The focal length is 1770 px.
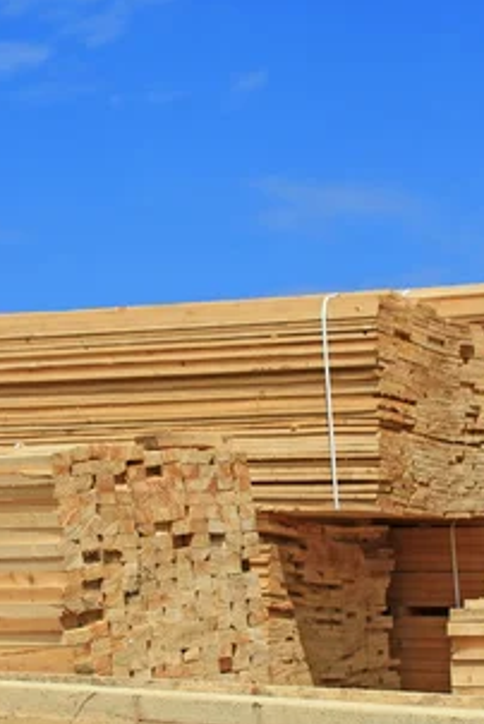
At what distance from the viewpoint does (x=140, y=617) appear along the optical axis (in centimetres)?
880

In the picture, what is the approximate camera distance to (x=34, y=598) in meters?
8.20

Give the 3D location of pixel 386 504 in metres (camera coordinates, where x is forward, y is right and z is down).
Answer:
(11.09, 0.91, 0.90)

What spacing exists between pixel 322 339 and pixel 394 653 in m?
3.20

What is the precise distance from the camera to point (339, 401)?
36.3 ft

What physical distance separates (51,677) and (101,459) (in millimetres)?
1693

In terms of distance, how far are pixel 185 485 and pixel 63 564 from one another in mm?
1402

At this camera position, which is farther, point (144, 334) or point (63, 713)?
point (144, 334)

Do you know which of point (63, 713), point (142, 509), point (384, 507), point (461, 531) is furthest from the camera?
point (461, 531)

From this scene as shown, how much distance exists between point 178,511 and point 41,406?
3004 millimetres

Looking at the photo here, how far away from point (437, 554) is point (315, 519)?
1.64 metres

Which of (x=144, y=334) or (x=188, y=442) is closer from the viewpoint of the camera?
(x=188, y=442)

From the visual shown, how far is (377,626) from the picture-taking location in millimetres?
12652

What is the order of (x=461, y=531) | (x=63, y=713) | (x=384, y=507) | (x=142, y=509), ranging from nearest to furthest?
(x=63, y=713) < (x=142, y=509) < (x=384, y=507) < (x=461, y=531)

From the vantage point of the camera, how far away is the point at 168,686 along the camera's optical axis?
6.56m

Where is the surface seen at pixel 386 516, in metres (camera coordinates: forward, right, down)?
(11.47, 0.94, 1.01)

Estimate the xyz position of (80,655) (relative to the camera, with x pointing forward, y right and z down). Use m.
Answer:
(8.21, -0.75, 1.37)

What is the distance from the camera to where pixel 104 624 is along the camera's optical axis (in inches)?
331

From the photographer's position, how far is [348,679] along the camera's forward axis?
1233cm

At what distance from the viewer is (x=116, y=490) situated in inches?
341

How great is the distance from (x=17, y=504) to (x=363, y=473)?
3331mm

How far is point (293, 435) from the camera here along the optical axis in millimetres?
11228

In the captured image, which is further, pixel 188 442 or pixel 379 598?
pixel 379 598
